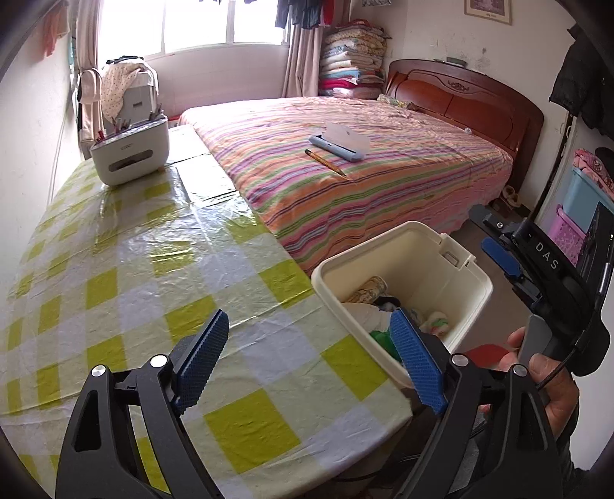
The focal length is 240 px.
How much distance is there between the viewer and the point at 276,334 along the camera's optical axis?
205mm

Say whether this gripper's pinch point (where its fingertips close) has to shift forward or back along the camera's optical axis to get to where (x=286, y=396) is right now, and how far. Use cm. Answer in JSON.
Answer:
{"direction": "forward", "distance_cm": 3.2}

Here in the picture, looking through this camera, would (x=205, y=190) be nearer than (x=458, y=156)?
Yes

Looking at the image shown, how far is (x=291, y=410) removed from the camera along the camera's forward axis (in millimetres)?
154

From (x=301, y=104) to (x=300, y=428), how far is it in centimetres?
143.0

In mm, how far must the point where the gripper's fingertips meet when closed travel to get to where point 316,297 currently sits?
109

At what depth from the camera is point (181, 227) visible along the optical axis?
12.24 inches

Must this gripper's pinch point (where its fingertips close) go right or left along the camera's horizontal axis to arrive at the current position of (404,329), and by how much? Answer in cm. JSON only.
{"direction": "right", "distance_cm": 4.5}

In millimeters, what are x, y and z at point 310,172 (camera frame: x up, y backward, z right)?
(155, -445, 4)

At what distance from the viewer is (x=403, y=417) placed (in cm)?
14.7

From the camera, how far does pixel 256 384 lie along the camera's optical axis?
0.17 meters

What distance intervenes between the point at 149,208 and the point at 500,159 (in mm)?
1738

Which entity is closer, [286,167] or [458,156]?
[286,167]

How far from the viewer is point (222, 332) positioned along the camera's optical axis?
106mm

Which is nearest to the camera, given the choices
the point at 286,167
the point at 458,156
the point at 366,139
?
the point at 286,167

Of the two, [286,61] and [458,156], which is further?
[286,61]

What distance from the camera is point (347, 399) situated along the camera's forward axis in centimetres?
16.3

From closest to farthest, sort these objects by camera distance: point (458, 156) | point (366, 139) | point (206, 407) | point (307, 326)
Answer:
point (206, 407) → point (307, 326) → point (366, 139) → point (458, 156)

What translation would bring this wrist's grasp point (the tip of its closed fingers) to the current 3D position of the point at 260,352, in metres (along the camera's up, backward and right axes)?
(-0.052, -0.059, -0.041)

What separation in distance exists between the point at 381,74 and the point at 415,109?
0.82 meters

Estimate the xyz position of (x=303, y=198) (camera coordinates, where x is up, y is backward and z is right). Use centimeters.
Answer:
(9.2, -40.1, -0.9)

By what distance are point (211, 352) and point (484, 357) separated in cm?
55.7

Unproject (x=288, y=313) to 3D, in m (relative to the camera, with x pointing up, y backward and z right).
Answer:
(-0.059, -0.223, -0.019)

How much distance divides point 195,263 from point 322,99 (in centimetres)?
165.8

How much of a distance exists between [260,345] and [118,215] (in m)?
0.37

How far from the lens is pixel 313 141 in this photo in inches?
21.85

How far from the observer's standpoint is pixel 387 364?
182mm
